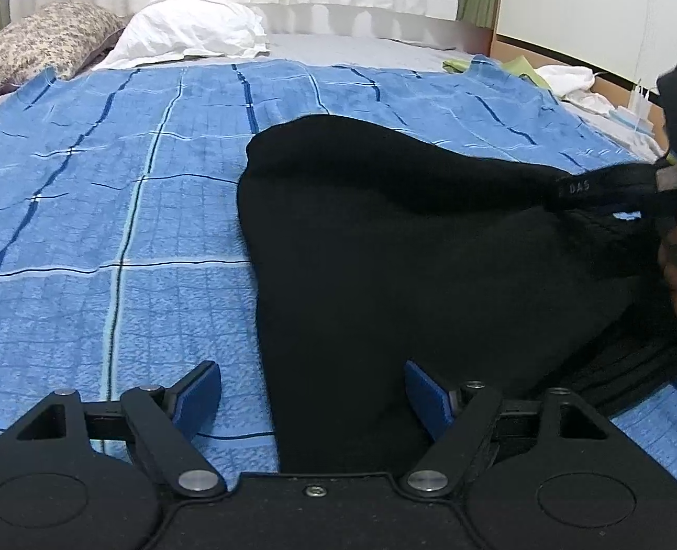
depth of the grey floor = grey floor not found
white pillow (x, y) = (192, 27)
pixel of the floral pillow = (29, 48)
pixel of the blue checked blanket = (81, 215)
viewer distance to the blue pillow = blue pillow not found
